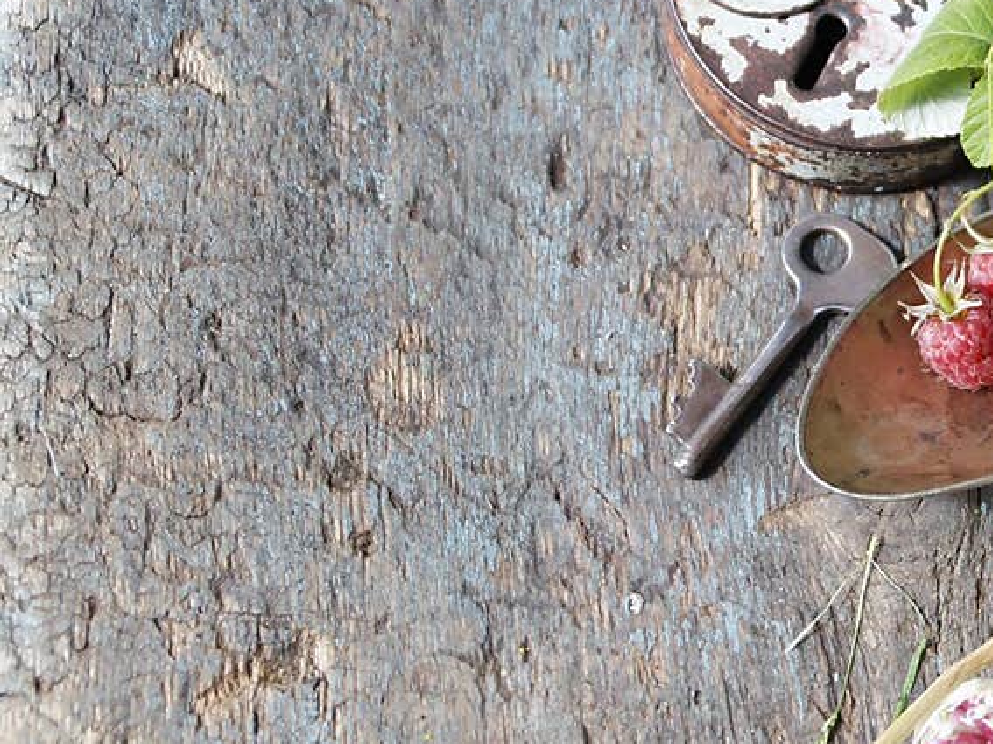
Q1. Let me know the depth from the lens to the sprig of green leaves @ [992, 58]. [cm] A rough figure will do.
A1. Its depth is about 43 cm.

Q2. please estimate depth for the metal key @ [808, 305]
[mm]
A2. That's 444 mm.

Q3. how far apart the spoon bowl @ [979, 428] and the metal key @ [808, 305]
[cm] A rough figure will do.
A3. It comes to 4 cm.

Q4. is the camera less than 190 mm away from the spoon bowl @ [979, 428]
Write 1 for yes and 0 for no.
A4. 0

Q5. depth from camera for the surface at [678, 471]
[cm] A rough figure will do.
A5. That's 44 cm.

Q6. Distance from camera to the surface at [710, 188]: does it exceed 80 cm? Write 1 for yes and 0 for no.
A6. 0

